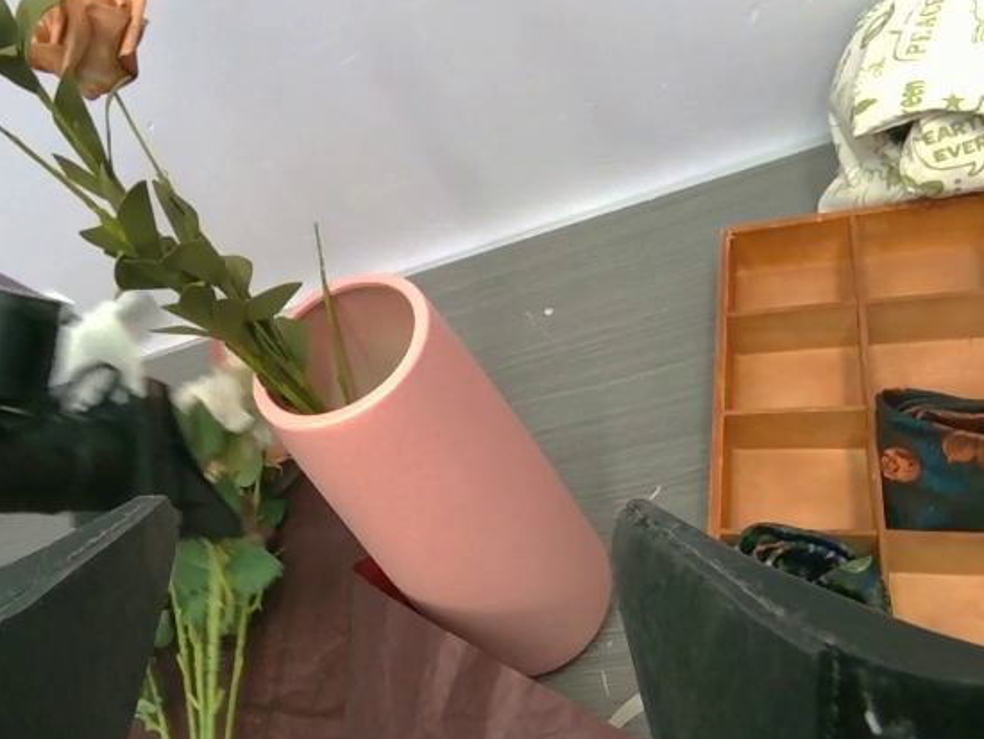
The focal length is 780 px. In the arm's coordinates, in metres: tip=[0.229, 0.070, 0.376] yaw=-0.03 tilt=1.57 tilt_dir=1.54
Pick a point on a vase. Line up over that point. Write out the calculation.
Vase: at (419, 457)
Where the gripper would land: below the image
Error right in the image: about -0.051 m
Error up in the image: about 0.122 m
Image right, in the arm's axes = (cos(yaw), sin(yaw)) = (cos(-0.03), sin(-0.03)) = (1.000, -0.030)
Image up, in the arm's axes = (-sin(yaw), cos(yaw)) = (0.030, 1.000)
Move = error right * image right + error up * image up = -0.051 * (1.000, -0.030) + 0.122 * (0.030, 1.000) = (-0.047, 0.124) m
Goal = tip + move = (0.229, 0.070) + (-0.047, 0.124) = (0.182, 0.194) m
Distance to move = sqrt((-0.047)^2 + 0.124^2) = 0.133 m
Lined up before the move (within 0.02 m)? 0.133 >= 0.02, so no
